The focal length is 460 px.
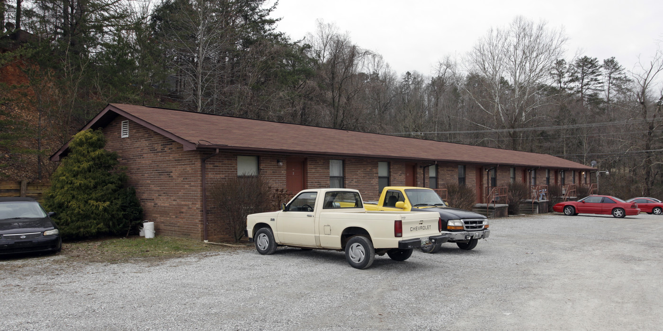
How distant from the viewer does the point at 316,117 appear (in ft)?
109

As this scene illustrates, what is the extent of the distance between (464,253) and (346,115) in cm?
2470

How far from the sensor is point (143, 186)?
15133 mm

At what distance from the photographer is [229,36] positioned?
97.0 feet

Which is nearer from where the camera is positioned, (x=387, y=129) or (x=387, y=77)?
(x=387, y=129)

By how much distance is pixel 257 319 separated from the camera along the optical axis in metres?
5.89

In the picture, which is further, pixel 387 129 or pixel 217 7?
pixel 387 129

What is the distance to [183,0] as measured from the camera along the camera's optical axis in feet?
98.3

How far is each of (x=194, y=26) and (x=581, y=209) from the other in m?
25.5

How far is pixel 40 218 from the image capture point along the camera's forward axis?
11516 millimetres

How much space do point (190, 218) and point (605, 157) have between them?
53359 mm

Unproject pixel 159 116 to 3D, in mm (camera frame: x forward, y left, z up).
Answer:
(15461, 5824, 1655)

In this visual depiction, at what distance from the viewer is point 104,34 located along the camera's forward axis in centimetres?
2681

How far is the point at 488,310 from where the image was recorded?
6.38 m

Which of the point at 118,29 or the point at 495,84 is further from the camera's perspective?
the point at 495,84

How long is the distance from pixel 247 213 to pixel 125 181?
501 cm

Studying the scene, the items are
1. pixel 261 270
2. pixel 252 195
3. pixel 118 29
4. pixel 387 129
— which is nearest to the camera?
pixel 261 270

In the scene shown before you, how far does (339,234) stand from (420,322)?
395cm

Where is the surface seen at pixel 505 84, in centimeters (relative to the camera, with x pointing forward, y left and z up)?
(4975, -1895, 889)

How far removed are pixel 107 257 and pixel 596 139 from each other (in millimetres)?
57674

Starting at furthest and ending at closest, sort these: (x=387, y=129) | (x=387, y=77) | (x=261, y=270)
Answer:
(x=387, y=77) > (x=387, y=129) > (x=261, y=270)

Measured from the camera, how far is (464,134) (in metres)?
54.2

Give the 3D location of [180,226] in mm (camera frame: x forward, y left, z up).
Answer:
(13766, 4571, -1845)
